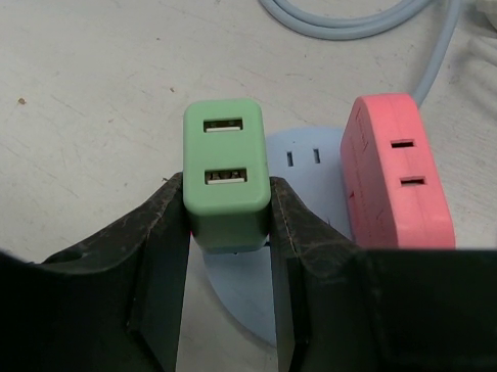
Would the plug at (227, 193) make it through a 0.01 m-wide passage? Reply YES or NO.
NO.

